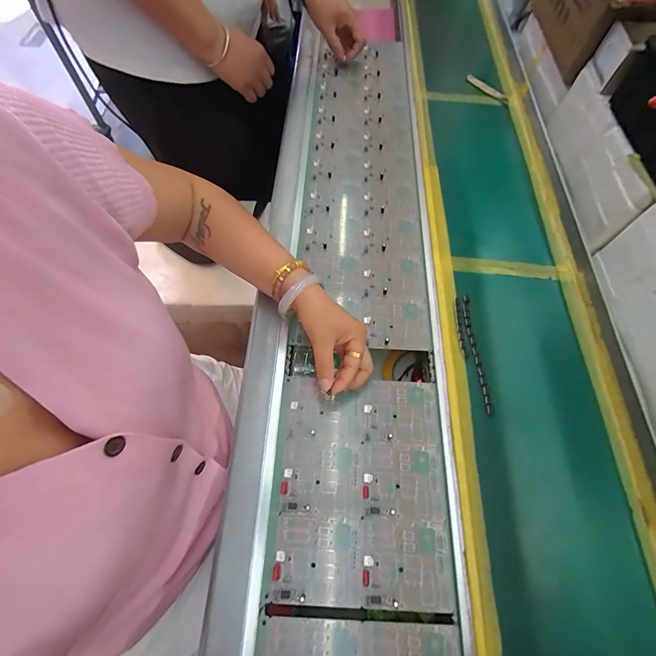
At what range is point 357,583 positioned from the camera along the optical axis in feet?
1.07

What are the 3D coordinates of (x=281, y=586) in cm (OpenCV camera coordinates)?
(-4.4, 24.2, 32.4)

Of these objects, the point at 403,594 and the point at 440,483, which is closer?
the point at 403,594

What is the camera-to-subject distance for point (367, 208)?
0.54m

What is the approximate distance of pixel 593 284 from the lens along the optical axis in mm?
445

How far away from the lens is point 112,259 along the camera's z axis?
0.26m

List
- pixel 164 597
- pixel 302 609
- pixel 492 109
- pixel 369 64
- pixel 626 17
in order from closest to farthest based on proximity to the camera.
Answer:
pixel 302 609 → pixel 164 597 → pixel 626 17 → pixel 492 109 → pixel 369 64

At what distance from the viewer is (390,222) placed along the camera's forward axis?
52.6 cm

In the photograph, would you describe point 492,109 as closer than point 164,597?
No

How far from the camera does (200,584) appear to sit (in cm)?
42.6

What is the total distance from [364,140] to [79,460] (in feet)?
2.00

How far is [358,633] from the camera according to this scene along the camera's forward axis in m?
0.31

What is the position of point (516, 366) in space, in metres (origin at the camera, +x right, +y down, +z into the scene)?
(0.259, 0.052, 0.476)

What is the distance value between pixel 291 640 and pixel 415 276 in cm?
41.8

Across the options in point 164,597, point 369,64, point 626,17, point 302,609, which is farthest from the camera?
point 369,64

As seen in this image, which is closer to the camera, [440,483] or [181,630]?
[440,483]

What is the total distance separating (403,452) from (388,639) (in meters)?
0.16

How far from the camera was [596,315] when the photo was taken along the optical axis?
1.430 feet

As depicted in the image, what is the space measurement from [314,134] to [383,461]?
55.5cm

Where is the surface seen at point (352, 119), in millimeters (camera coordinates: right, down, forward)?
(46, -383, 638)

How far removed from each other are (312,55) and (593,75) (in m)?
0.51

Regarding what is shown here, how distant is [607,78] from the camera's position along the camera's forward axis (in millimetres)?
521

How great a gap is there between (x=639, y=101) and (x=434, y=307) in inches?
15.51
